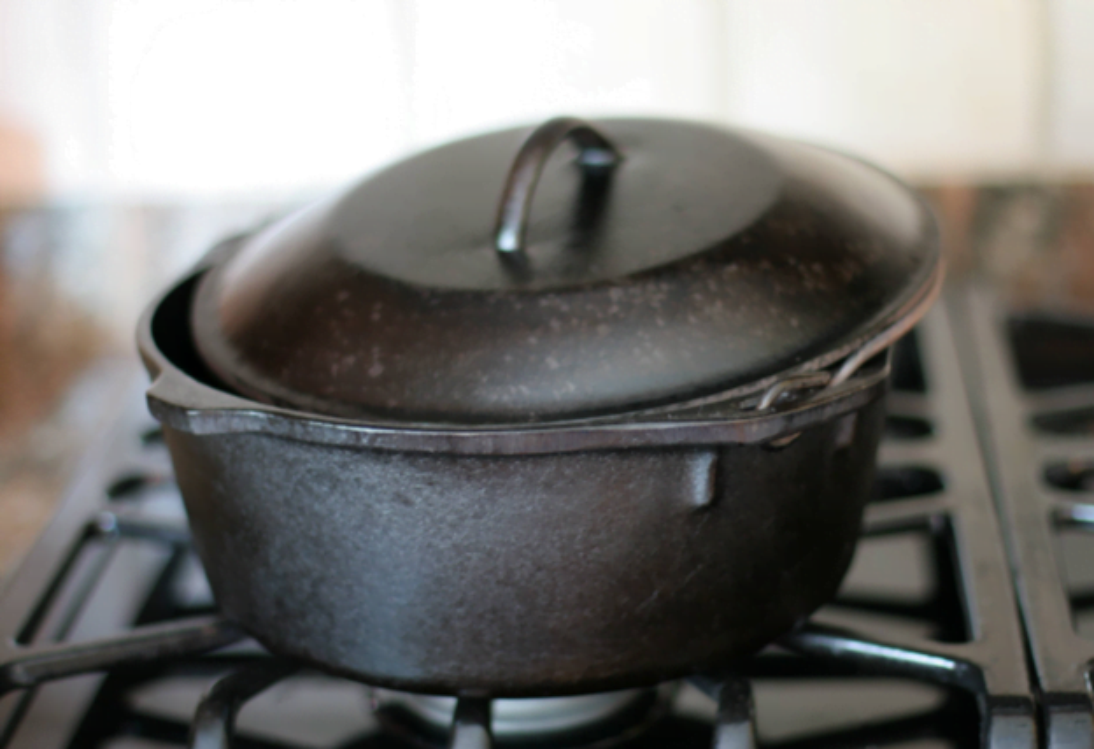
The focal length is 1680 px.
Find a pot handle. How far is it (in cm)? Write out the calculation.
Pixel: (861, 351)
Endpoints: (756, 409), (944, 278)
Span in pixels = sqrt((944 - 756)^2 + (409 - 278)^2) = 229 px
True span ≈ 8.1 cm
Depth = focal length * true span / span in pixels = 1680 * 8.1 / 229 = 59.4 cm
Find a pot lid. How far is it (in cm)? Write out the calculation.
Pixel: (565, 276)
Endpoints: (191, 318), (933, 234)
Span in pixels = sqrt((933 - 191)^2 + (318 - 234)^2) = 747 px
True span ≈ 27.1 cm
Depth = focal length * true span / span in pixels = 1680 * 27.1 / 747 = 60.9 cm
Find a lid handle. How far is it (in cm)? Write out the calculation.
Pixel: (533, 167)
Endpoints: (495, 248), (589, 125)
Span in pixels = sqrt((589 - 495)^2 + (248 - 125)^2) = 155 px
True span ≈ 5.6 cm
Depth = focal length * true span / span in pixels = 1680 * 5.6 / 155 = 60.7 cm
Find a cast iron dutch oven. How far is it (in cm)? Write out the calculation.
Pixel: (546, 406)
Endpoints: (188, 490), (924, 307)
Span in pixels = sqrt((924 - 188)^2 + (490 - 307)^2) = 758 px
True span ≈ 26.8 cm
Depth = focal length * true span / span in pixels = 1680 * 26.8 / 758 = 59.4 cm
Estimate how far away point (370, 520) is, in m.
0.575
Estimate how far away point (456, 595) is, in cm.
58.1
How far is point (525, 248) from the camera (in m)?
0.611
